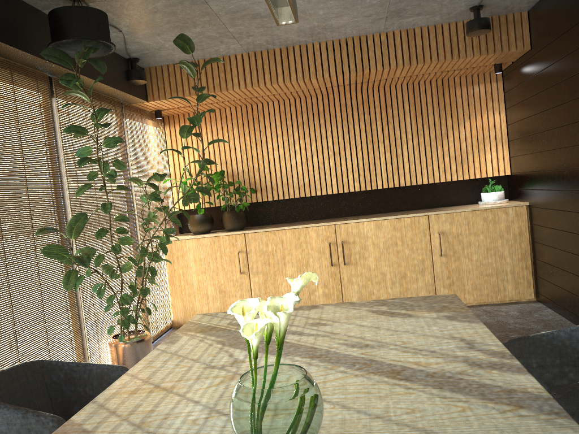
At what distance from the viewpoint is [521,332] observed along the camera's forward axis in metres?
5.27

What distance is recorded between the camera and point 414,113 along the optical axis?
278 inches

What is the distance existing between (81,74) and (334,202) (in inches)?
155

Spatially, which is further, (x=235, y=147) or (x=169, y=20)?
(x=235, y=147)

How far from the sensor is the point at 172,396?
83.1 inches

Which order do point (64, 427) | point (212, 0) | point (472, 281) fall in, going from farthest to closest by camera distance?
point (472, 281), point (212, 0), point (64, 427)

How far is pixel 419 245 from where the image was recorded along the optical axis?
657cm

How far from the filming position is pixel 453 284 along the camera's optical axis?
655cm

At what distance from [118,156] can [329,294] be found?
3.22m

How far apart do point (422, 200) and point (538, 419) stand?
590cm

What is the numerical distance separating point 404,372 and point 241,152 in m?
5.87

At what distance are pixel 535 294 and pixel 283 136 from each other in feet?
13.1

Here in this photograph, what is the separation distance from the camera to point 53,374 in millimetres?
2908

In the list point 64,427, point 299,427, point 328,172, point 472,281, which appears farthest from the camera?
point 328,172

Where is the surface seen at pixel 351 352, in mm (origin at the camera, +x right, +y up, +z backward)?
(302, -655, -2426)

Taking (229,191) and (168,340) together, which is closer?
(168,340)

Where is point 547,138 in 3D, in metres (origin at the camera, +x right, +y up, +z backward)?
(2.86, 0.88, -5.57)

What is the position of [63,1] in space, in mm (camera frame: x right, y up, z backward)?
(-1863, 1775, -4126)

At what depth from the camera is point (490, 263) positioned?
6.47 metres

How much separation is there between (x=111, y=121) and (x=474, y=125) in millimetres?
4818

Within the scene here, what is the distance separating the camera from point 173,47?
564 centimetres

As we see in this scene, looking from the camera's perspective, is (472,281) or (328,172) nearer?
(472,281)

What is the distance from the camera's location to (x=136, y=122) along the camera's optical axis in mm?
6556
